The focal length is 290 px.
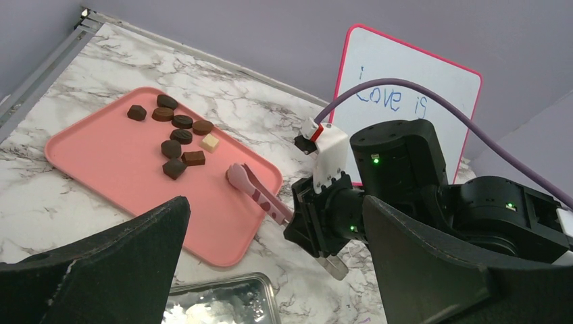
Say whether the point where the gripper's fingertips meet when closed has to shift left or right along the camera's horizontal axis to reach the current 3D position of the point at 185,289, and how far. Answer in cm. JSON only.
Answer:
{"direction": "left", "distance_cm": 12.3}

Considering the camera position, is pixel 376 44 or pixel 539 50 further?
pixel 539 50

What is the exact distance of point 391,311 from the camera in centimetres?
11.0

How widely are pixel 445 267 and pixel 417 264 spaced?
16mm

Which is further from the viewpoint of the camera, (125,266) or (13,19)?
(13,19)

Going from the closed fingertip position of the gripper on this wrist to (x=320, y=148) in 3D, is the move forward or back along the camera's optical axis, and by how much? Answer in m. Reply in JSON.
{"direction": "forward", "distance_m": 0.165}

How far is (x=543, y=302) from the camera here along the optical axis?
0.049 m

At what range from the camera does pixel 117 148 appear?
435 millimetres

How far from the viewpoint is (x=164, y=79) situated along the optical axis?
0.570 metres

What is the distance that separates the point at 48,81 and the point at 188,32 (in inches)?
11.98

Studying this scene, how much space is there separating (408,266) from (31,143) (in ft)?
1.596

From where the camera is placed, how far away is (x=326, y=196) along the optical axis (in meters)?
0.334

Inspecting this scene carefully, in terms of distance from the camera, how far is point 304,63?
72.3 centimetres

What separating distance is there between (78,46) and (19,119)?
0.650ft

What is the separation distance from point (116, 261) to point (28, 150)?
0.417 m

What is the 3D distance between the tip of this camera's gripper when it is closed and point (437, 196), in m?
0.161

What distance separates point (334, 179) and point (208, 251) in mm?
205

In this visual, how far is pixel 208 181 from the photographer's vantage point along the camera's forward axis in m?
0.473

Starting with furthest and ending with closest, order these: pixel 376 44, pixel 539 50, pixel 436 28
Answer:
pixel 539 50 → pixel 436 28 → pixel 376 44

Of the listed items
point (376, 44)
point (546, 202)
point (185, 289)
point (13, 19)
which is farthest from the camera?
point (376, 44)

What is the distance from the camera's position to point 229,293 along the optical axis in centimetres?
38.5

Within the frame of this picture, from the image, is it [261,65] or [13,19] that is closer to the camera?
[13,19]

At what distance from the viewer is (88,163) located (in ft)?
1.321

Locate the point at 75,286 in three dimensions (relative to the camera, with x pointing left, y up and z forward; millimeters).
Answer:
(51, -29, 69)

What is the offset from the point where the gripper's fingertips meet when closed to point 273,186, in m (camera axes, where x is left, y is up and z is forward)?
(0.021, -0.019, 0.379)

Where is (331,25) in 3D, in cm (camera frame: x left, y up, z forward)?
(-9.5, 31.5, 65.4)

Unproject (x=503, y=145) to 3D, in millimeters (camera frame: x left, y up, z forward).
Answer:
(-689, 65, 932)
